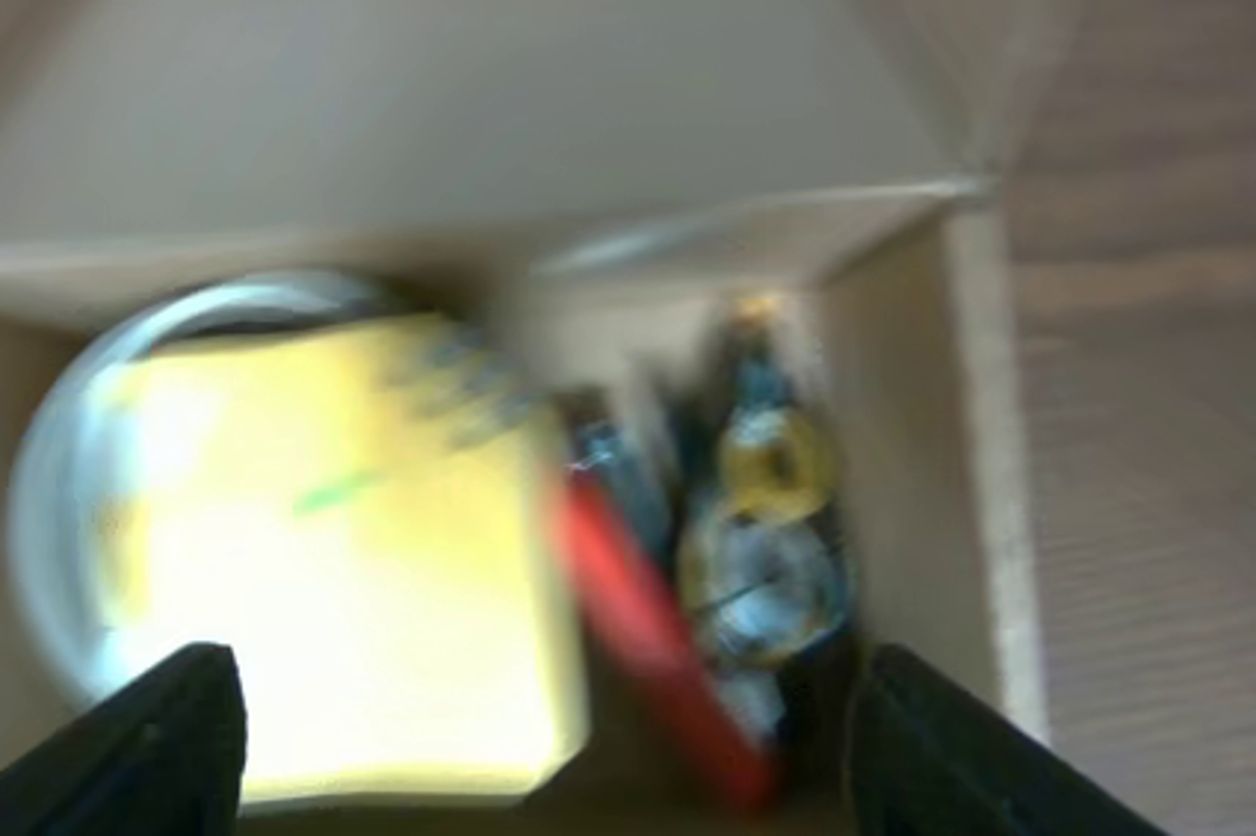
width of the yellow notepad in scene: 7.8 cm
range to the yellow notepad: 16.2 cm
